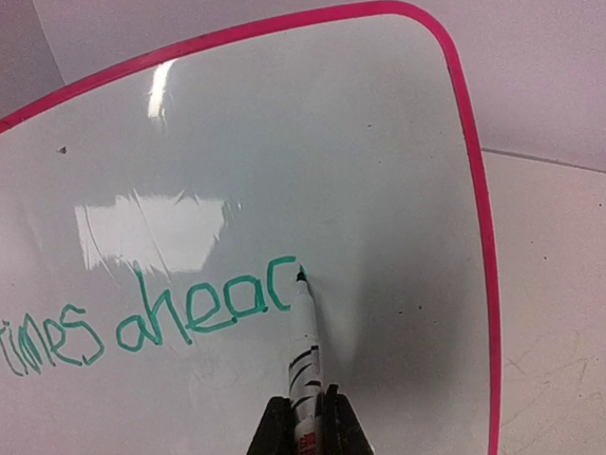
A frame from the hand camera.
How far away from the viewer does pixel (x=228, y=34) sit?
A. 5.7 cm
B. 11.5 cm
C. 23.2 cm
B. 11.5 cm
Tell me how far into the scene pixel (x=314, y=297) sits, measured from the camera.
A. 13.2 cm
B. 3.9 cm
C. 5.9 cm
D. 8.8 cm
A. 13.2 cm
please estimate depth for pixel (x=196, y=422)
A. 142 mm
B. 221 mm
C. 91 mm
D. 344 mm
A. 142 mm
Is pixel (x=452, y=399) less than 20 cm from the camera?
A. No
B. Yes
B. Yes
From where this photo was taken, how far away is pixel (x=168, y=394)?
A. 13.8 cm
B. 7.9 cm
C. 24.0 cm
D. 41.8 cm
A. 13.8 cm
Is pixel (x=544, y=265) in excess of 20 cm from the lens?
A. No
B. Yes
B. Yes
